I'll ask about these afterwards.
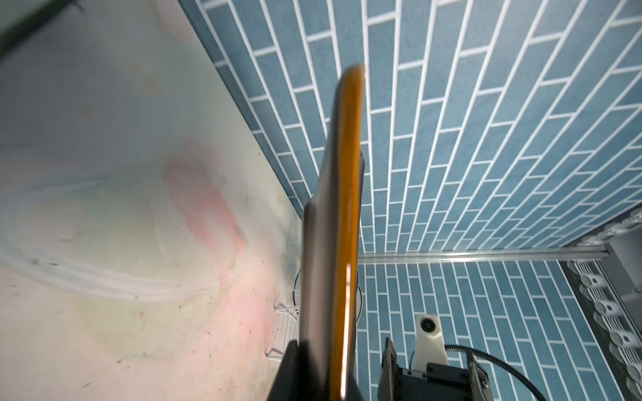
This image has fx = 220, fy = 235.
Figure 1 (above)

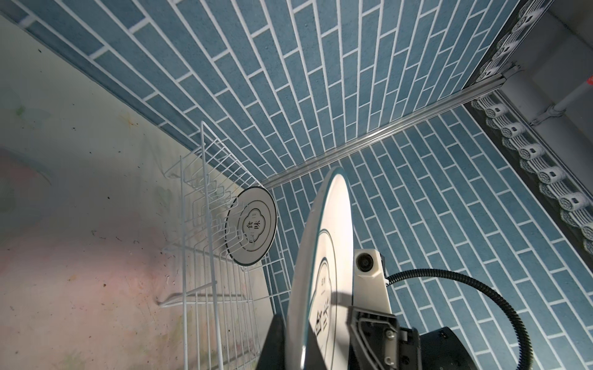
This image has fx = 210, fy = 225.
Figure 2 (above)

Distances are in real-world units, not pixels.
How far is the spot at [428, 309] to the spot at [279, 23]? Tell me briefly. About 754 mm apart.
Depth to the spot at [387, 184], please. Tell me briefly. 728 mm.
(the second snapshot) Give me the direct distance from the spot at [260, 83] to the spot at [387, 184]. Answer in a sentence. It's about 525 mm.
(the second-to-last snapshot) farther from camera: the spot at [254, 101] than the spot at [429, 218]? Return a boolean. false
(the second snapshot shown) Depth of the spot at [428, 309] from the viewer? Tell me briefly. Approximately 597 mm.
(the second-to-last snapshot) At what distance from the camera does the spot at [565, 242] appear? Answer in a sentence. The camera is 726 mm from the spot at [565, 242].
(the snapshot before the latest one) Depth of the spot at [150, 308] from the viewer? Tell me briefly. 211 mm from the camera.
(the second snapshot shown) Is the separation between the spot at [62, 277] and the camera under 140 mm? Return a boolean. false
